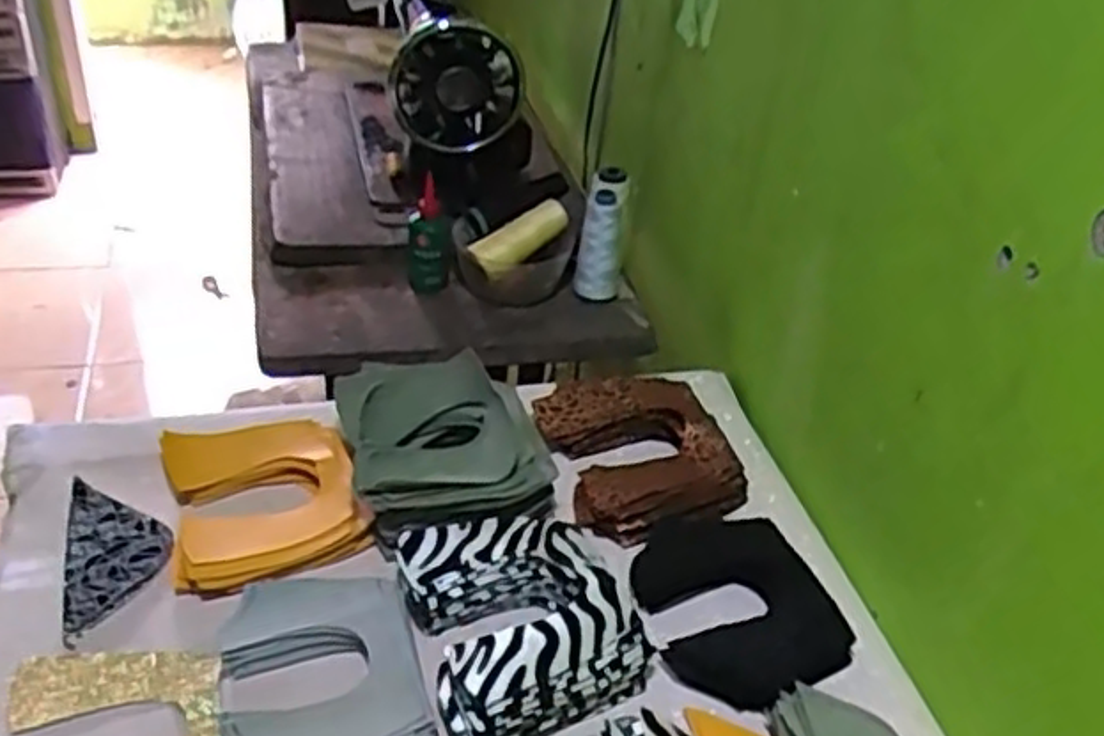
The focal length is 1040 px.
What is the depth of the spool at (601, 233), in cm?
108.1
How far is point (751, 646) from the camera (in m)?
0.737
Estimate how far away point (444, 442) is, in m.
0.781
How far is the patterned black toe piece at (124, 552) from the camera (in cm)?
74.4
